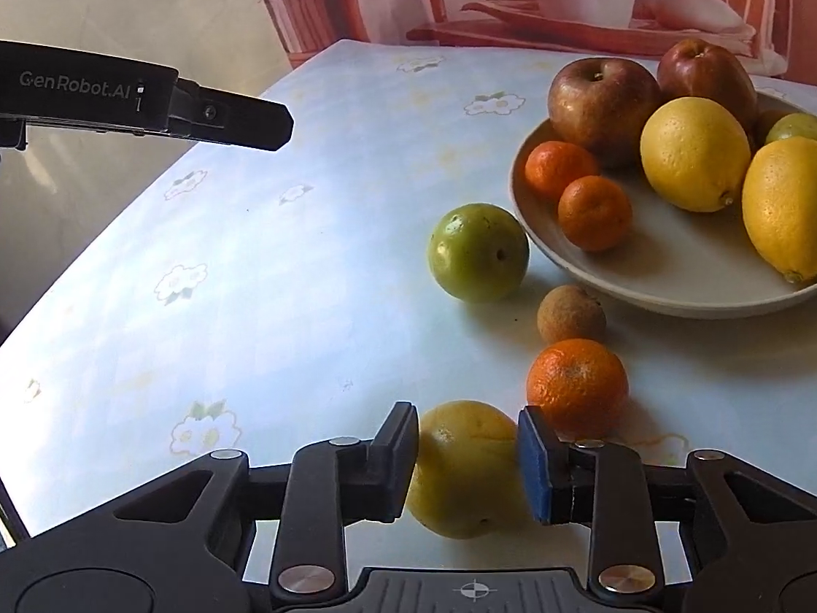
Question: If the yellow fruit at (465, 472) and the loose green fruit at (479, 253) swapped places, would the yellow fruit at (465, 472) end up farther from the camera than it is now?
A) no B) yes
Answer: B

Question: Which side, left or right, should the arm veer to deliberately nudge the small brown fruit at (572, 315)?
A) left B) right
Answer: B

